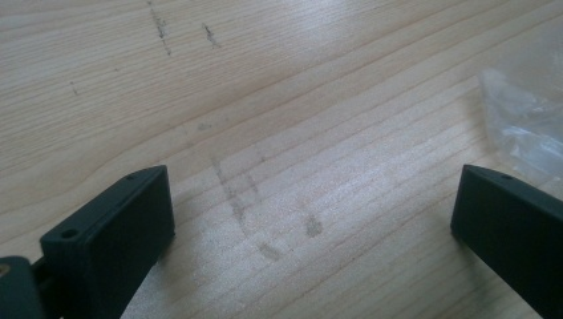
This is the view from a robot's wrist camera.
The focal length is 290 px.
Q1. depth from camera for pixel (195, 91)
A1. The depth of pixel (195, 91) is 128 millimeters.

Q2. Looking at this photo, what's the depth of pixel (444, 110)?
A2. The range from the camera to pixel (444, 110) is 125 millimeters.

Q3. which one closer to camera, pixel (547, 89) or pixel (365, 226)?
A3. In the depth comparison of pixel (547, 89) and pixel (365, 226), the closer one is pixel (365, 226).

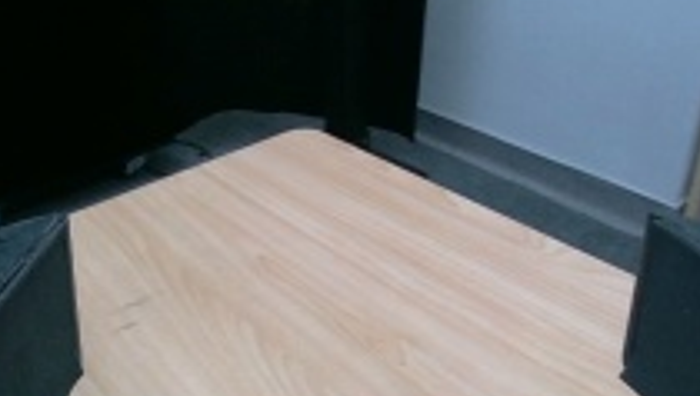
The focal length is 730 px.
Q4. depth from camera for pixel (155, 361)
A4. The depth of pixel (155, 361) is 451 millimeters.

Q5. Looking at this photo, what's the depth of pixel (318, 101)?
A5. The range from the camera to pixel (318, 101) is 1806 millimeters.

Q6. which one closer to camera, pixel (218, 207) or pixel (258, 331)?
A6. In the depth comparison of pixel (218, 207) and pixel (258, 331), the closer one is pixel (258, 331).

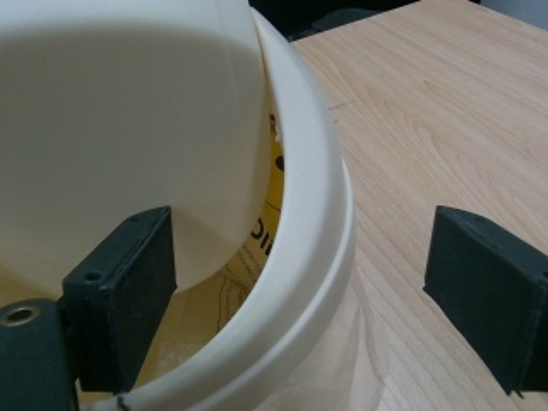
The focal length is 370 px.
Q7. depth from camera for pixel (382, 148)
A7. The depth of pixel (382, 148) is 319 millimeters.

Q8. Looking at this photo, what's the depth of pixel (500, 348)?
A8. The range from the camera to pixel (500, 348) is 74 millimeters.

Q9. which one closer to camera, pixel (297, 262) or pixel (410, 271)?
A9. In the depth comparison of pixel (297, 262) and pixel (410, 271), the closer one is pixel (297, 262).

